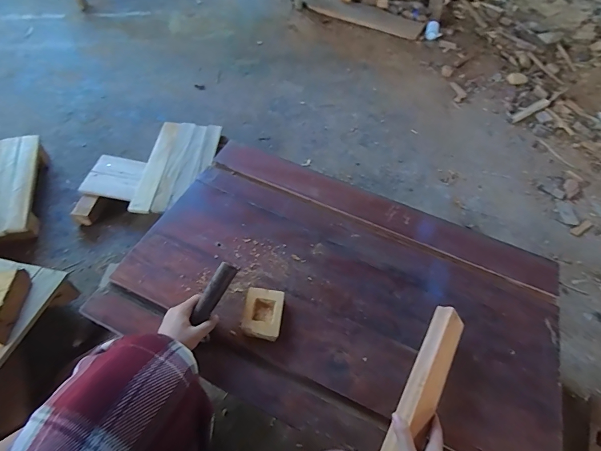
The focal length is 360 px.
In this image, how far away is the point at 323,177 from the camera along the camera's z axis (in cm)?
87.7

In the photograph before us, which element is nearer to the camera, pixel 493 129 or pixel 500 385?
pixel 500 385

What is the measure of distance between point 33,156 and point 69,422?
3.144 feet

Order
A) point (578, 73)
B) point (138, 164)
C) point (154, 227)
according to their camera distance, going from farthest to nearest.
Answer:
point (578, 73), point (138, 164), point (154, 227)

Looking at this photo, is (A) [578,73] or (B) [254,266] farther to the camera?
(A) [578,73]

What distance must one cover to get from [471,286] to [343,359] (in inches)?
11.86

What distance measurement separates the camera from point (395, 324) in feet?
2.17

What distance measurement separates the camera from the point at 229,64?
1.44 m

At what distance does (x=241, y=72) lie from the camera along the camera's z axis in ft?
4.68

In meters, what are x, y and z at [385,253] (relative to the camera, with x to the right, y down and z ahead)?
(0.178, 0.058, 0.755)

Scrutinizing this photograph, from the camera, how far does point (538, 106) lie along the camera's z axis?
143.8 centimetres

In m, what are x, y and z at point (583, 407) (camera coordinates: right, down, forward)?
(0.598, 0.385, 0.767)

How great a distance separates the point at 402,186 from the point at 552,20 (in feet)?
5.53

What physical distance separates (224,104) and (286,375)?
99.8cm

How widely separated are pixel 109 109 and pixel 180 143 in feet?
1.32

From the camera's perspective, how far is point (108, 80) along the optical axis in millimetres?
1324

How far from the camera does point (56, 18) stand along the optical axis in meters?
1.61

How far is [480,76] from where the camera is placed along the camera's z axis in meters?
1.55

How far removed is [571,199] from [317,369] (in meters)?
1.07

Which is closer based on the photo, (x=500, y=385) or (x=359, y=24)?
(x=500, y=385)

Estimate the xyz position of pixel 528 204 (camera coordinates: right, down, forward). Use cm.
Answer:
(71.7, -6.5, 113.9)

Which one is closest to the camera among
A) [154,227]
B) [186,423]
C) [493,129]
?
[186,423]

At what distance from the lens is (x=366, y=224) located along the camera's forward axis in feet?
2.63
